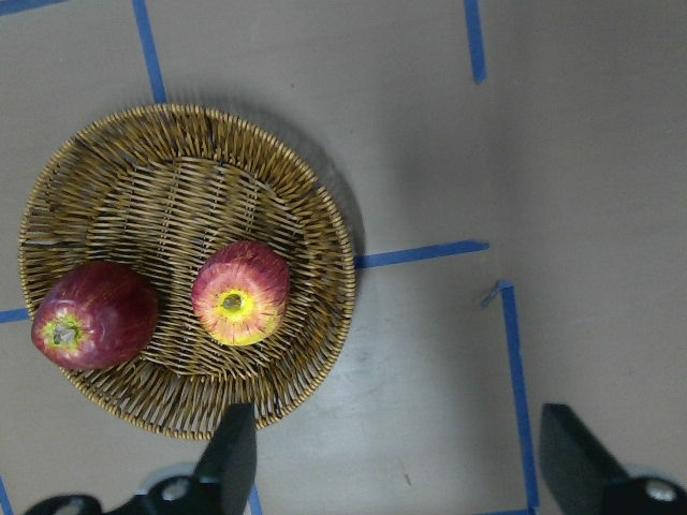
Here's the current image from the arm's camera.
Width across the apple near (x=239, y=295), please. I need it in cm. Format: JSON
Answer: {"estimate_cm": 6.1}
